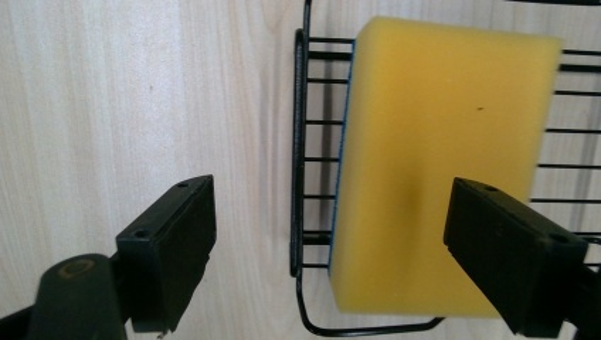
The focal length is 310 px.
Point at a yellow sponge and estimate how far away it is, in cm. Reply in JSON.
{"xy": [451, 84], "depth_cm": 10.4}
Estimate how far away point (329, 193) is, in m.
0.179
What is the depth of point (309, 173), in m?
0.177
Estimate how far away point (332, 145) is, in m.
0.175
